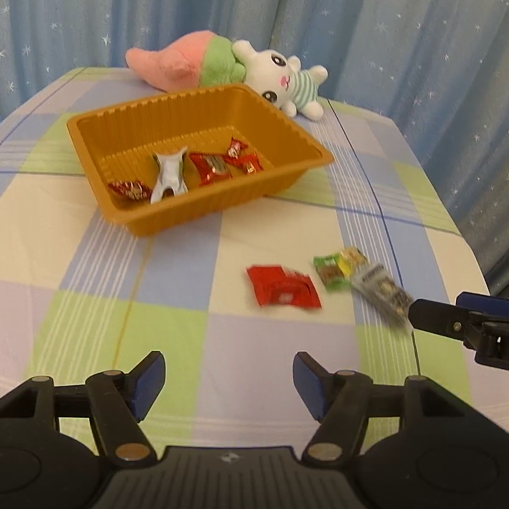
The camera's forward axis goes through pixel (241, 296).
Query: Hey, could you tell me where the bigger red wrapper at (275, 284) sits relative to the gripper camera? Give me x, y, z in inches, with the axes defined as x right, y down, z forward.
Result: (1.6, 0.2, 11.7)
